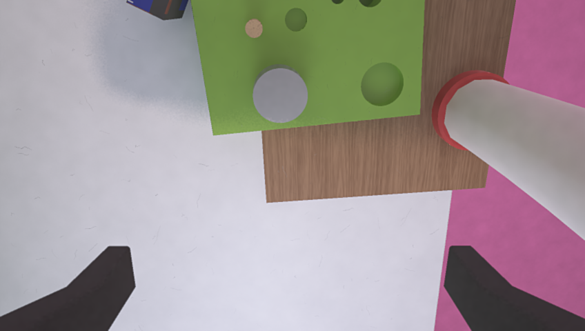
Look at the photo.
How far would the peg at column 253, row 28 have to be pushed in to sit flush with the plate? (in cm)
3.1
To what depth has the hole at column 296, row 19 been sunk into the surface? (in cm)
0.7
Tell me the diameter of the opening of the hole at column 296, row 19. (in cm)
2.0
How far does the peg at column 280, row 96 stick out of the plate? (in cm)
2.8
